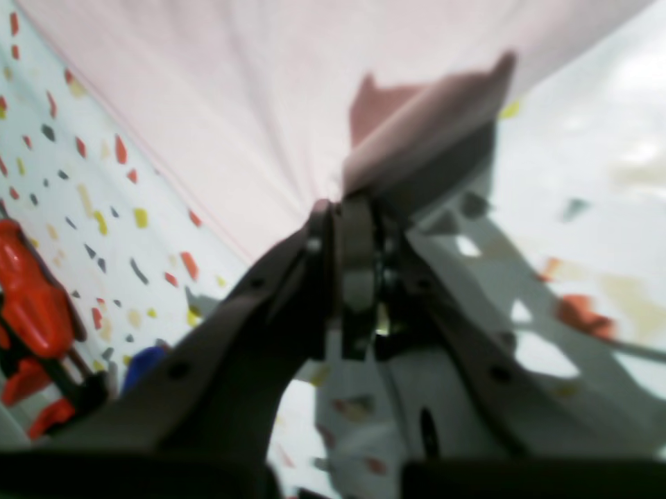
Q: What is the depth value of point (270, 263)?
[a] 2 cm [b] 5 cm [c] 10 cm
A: c
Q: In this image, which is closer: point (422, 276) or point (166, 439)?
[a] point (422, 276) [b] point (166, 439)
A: b
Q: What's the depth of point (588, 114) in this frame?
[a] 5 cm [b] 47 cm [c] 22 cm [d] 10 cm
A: d
